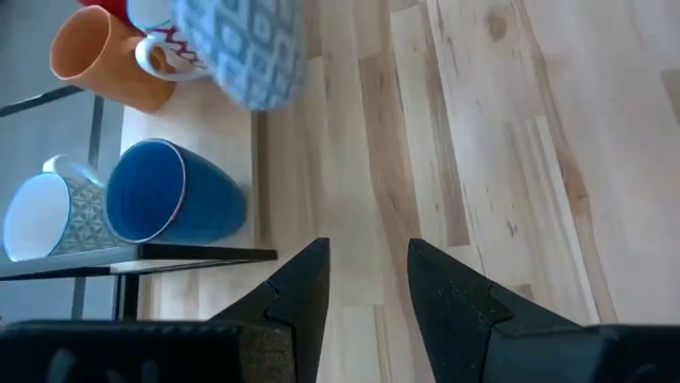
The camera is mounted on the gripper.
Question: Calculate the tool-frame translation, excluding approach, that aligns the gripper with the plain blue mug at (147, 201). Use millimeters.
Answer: 189 mm left, 57 mm down

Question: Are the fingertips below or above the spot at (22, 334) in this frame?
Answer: above

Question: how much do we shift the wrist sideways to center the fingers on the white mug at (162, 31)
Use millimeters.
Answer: 176 mm left

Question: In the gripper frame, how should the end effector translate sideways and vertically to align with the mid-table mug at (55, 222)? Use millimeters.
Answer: 260 mm left, 69 mm down

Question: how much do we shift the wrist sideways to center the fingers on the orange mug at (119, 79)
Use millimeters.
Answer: 251 mm left

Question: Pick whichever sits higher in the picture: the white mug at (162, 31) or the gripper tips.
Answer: the white mug at (162, 31)

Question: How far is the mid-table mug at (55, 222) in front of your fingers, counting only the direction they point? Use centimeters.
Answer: 17.2 cm

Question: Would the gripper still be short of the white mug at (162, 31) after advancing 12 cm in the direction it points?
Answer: yes

